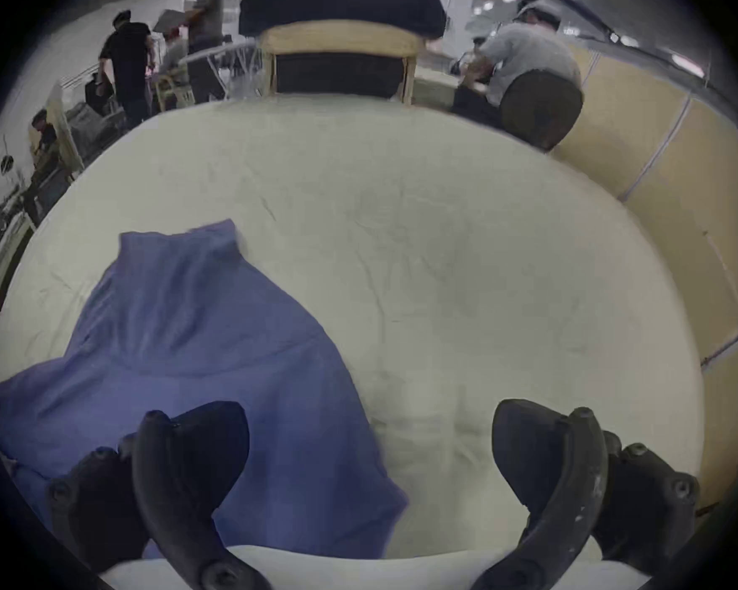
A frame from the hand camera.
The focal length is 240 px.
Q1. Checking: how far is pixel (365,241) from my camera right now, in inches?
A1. It's roughly 7.9in from the lens.

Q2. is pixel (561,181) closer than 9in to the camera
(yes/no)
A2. no

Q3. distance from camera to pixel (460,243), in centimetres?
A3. Looks like 21.6cm.

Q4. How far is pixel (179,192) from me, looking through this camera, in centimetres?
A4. 21.8cm or so.

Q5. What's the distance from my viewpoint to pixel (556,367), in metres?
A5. It's roughly 0.155m from the lens.

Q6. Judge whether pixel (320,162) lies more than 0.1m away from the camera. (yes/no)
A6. yes

